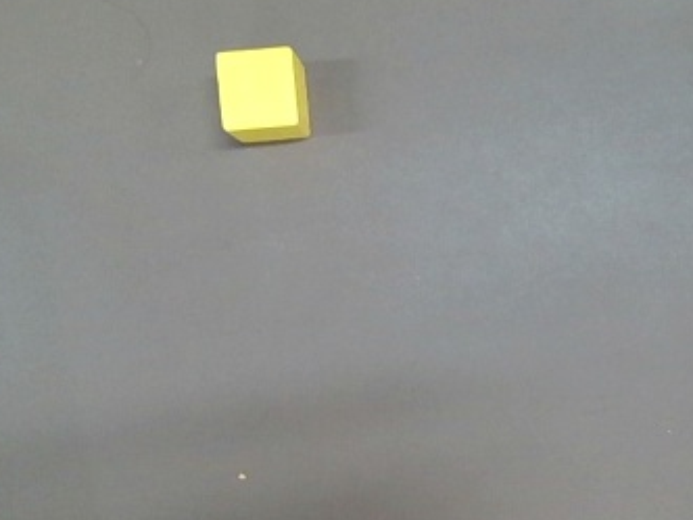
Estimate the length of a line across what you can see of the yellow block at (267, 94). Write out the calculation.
Actual span ≈ 5.4 cm
Edge pixels: (220, 98), (305, 91)
Span in the image = √((305 - 220)² + (98 - 91)²) = 85 px
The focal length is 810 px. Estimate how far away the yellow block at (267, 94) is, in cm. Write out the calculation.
Distance = focal length × actual span / span in the image = 810 × 5.4 / 85 = 51.5 cm
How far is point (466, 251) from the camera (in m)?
0.573
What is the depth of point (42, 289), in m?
0.580
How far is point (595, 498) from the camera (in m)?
0.592
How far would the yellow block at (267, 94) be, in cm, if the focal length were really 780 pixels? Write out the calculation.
Distance = focal length × actual span / span in the image = 780 × 5.4 / 85 = 49.6 cm
